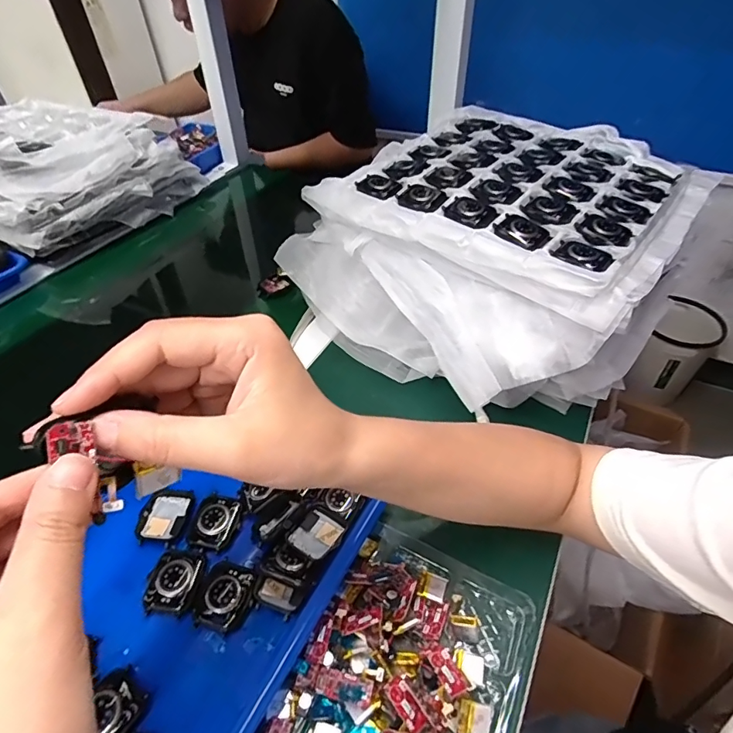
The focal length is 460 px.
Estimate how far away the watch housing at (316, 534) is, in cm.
34.5
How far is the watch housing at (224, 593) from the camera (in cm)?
32.3
